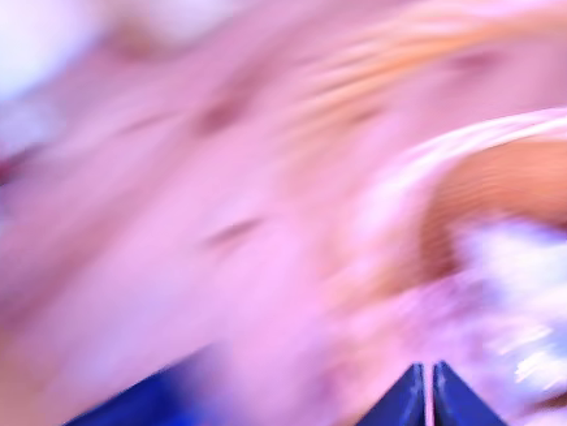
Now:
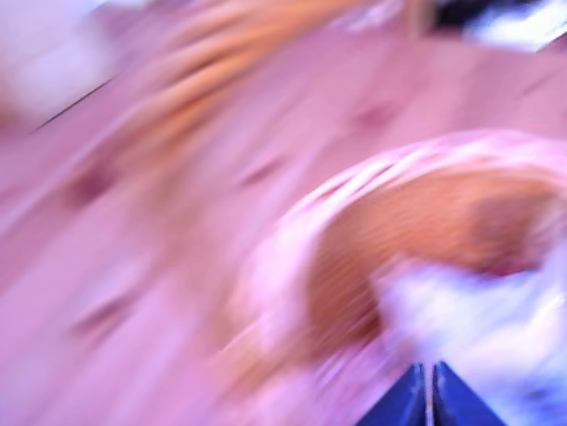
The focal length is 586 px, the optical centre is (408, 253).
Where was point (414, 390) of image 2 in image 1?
on the gripper
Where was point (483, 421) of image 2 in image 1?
on the gripper
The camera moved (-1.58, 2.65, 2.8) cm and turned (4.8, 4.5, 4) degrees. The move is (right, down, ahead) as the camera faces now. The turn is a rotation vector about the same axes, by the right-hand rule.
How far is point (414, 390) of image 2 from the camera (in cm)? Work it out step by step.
Same point in image 1: it moves with the camera, so can't triangulate
Estimated depth ≈ 11.5 cm
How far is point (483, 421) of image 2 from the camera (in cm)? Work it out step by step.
Same point in image 1: it moves with the camera, so can't triangulate
Estimated depth ≈ 10.2 cm
